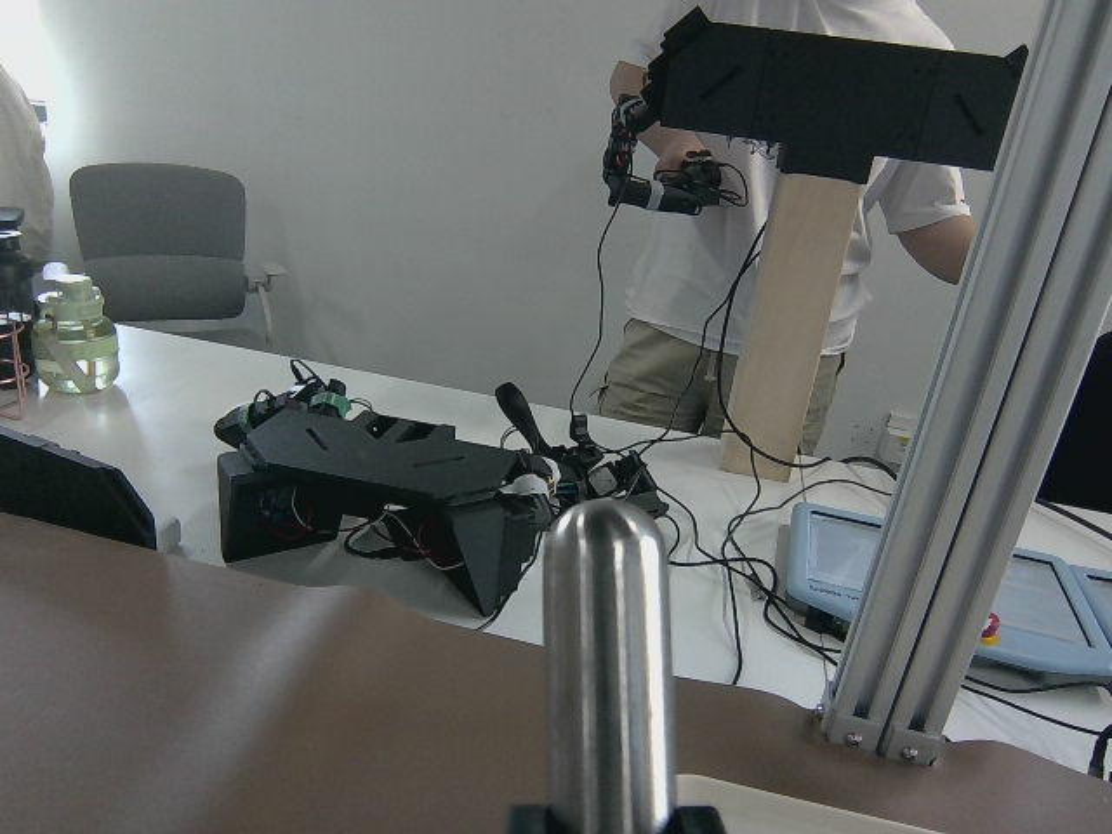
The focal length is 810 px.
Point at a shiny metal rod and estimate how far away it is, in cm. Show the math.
Position in the image: (612, 777)
Edge pixels: (547, 668), (669, 665)
Size in pixels = sqrt((669 - 547)^2 + (668 - 665)^2) = 122 px
Real size: about 2.0 cm
Depth = focal length * real size / size in pixels = 810 * 2.0 / 122 = 13.3 cm
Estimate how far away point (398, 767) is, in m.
0.442
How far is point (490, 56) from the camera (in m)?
2.204
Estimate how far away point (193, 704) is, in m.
0.466
